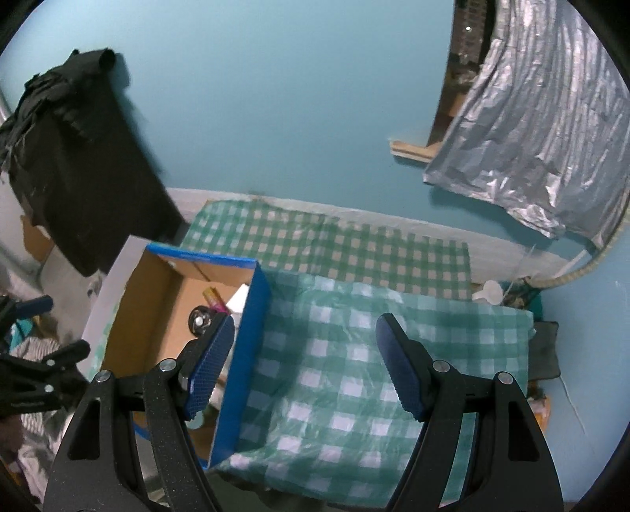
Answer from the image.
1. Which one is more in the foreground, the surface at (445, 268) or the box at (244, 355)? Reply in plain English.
Looking at the surface at (445, 268) and the box at (244, 355), what sits nearer the lens is the box at (244, 355).
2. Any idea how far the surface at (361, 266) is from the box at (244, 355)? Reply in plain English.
The estimated distance from the box at (244, 355) to the surface at (361, 266) is 585 millimeters.
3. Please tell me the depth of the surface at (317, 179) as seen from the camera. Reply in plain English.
Seen from the camera, the surface at (317, 179) lies at a depth of 805 millimeters.
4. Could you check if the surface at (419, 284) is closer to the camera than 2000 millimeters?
yes
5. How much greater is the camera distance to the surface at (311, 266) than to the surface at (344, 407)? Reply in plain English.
The surface at (311, 266) sits deeper in the scene than the surface at (344, 407), by 499 millimeters.
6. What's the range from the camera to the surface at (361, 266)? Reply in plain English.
The camera is separated from the surface at (361, 266) by 820 millimeters.
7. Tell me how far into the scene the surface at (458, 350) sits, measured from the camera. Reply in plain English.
The surface at (458, 350) has a depth from the camera of 344 millimeters.
